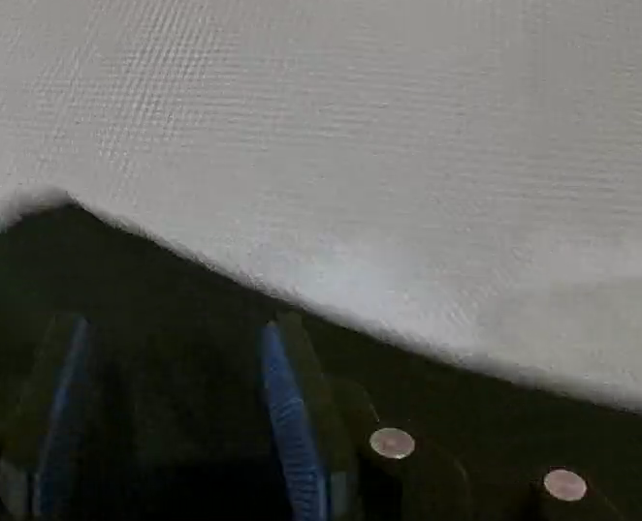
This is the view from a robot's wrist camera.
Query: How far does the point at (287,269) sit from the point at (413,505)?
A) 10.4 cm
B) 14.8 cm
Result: A
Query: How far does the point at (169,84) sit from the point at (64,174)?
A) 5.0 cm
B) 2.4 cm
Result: A
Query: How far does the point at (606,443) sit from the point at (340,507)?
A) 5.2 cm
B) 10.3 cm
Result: B
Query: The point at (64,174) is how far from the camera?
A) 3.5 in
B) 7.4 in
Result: B
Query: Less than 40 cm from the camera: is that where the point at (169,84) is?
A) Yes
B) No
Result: A
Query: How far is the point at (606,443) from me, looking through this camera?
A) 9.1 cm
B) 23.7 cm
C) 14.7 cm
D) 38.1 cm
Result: C
